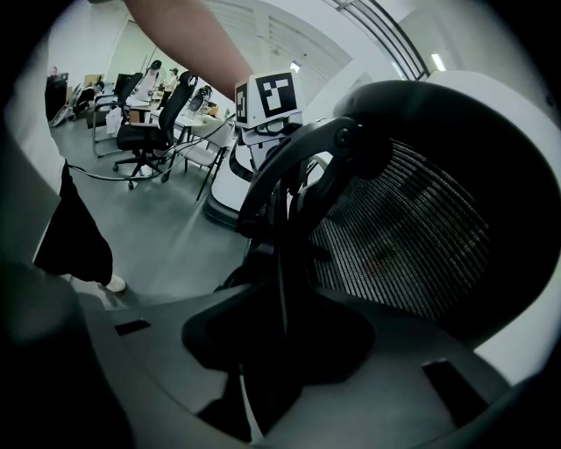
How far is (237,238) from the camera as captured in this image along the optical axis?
1.324 metres

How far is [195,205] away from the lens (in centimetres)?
125.9

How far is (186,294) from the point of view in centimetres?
72.8

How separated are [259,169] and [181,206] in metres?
1.343

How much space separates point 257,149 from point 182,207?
52.82 inches

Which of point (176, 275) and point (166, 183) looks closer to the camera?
point (176, 275)

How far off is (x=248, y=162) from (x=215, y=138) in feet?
2.439

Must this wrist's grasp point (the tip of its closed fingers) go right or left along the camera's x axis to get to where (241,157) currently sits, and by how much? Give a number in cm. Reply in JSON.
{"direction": "left", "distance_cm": 29.2}

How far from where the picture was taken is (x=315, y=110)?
1.293 m

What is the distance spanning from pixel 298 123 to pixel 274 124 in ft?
0.112

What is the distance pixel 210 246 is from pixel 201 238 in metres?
0.121

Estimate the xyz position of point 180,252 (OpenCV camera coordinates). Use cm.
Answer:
(-79.4, 24.7, 88.4)

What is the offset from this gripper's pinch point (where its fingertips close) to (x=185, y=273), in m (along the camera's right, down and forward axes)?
(-0.695, 0.332, 0.708)

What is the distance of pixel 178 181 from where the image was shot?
129.2 centimetres

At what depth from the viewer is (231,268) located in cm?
107.5

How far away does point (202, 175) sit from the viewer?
1634mm

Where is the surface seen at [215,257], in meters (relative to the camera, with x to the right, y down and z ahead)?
(-0.564, 0.314, 1.049)

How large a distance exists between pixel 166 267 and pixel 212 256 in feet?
1.233

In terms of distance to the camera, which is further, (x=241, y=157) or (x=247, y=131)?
(x=241, y=157)

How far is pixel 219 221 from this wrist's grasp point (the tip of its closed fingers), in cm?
137.9

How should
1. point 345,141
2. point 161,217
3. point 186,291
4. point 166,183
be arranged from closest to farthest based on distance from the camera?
point 345,141, point 186,291, point 161,217, point 166,183

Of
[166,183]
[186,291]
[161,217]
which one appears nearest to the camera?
[186,291]

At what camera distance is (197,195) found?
4.506ft

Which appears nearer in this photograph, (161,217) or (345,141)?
(345,141)

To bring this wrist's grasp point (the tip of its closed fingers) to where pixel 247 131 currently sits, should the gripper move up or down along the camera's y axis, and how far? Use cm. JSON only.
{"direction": "up", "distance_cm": 18.3}

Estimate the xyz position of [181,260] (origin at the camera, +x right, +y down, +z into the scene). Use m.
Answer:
(-0.756, 0.306, 0.853)

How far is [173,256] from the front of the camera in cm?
83.2
